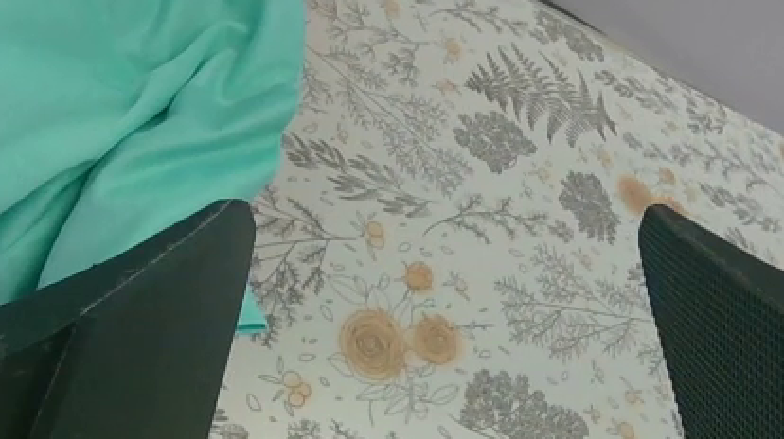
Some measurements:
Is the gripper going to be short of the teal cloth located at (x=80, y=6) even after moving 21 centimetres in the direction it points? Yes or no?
No.
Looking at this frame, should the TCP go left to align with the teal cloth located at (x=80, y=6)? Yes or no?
Yes.
